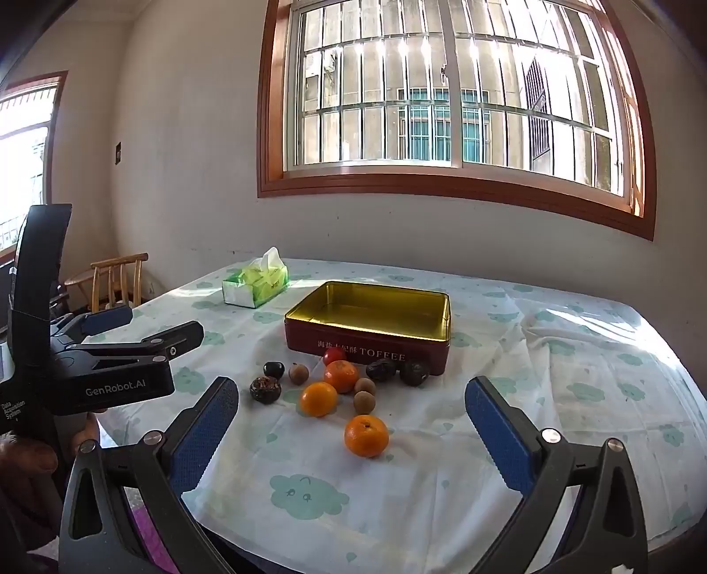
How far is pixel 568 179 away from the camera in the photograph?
2.124 feet

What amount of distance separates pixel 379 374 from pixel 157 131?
1.986 m

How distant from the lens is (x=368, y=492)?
0.610ft

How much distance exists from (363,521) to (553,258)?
0.864 meters

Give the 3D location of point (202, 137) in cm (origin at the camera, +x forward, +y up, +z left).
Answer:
(105.3, 83.5, 76.8)

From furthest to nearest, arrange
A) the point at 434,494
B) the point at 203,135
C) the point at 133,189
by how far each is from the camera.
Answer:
the point at 133,189
the point at 203,135
the point at 434,494

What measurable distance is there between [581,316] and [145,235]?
239.8cm

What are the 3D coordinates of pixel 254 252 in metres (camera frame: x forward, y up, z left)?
(1.140, 0.211, 0.431)

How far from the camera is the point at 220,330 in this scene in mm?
443

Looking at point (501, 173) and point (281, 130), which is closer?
point (501, 173)

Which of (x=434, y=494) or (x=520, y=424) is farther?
(x=434, y=494)

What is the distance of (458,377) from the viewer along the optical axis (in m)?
0.323

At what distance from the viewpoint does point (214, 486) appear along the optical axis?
177 millimetres

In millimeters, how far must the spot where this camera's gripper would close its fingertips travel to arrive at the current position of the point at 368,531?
142

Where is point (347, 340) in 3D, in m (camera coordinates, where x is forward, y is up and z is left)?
(0.356, -0.053, 0.006)

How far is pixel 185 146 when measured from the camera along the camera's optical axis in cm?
111.8

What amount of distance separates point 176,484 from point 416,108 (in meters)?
1.185

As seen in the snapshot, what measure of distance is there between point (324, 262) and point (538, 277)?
68.7 centimetres

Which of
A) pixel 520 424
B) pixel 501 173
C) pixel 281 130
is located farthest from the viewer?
pixel 281 130

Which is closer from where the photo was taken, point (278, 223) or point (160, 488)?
point (160, 488)

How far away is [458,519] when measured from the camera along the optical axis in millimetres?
152

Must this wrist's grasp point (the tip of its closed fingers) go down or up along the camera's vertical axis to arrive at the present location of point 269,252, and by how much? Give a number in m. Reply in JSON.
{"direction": "up", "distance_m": 0.139}

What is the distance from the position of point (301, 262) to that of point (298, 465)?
683mm

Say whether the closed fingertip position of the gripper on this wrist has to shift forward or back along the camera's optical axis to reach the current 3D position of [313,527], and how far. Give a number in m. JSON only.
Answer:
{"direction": "forward", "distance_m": 0.024}

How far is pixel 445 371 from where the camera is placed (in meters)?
0.341

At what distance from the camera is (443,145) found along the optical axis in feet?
2.866

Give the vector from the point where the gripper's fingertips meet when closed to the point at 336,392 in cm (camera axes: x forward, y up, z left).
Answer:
(17.3, -7.1, 1.9)
